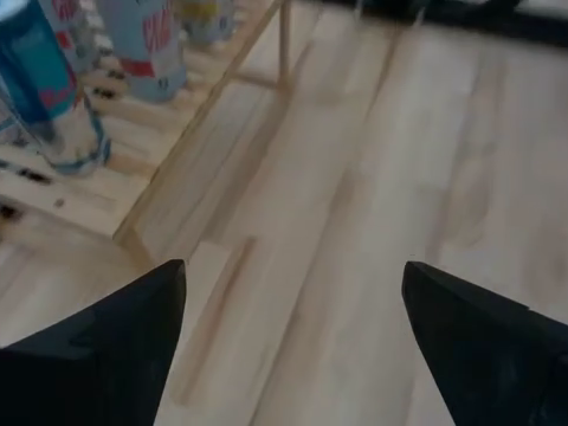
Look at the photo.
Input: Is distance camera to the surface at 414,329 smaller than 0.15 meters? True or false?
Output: True.
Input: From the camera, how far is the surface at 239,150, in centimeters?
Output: Approx. 53.4 centimeters.
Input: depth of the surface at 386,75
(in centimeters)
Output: Approx. 62.1 centimeters.
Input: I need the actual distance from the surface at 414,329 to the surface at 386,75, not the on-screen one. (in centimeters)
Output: Approx. 59.0 centimeters.
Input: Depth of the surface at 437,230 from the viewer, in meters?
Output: Approx. 0.475 meters.
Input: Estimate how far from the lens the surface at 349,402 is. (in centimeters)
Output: Approx. 37.2 centimeters.
